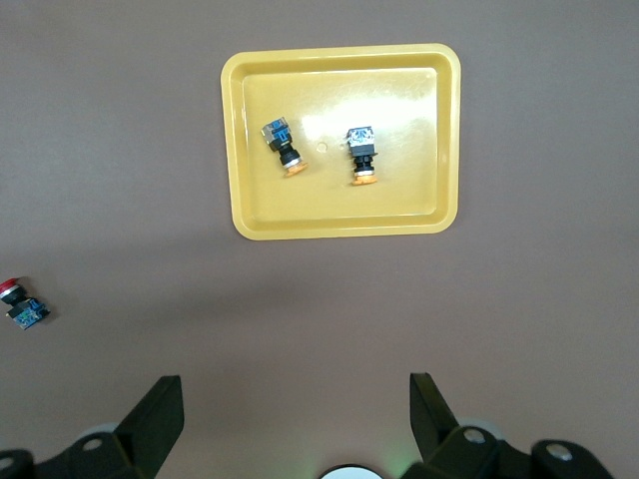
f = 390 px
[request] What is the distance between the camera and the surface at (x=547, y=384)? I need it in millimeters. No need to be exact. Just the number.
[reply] 645
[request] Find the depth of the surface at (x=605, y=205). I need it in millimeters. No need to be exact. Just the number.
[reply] 583
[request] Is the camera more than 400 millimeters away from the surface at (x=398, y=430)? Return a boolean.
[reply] true
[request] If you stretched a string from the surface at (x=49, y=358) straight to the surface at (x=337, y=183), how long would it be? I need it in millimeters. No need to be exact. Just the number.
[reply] 568
